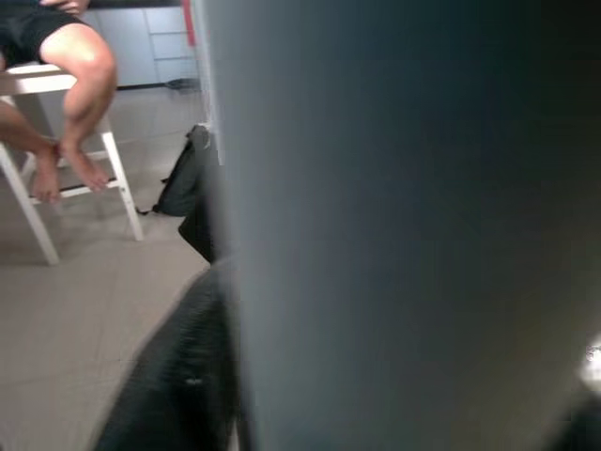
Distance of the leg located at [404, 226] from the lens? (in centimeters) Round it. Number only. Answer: 5
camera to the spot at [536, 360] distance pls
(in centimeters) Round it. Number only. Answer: 6
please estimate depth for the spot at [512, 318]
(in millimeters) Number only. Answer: 55
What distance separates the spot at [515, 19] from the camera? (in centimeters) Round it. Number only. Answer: 4
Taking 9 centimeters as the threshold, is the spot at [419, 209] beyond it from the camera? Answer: no
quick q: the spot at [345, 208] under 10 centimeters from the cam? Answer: yes
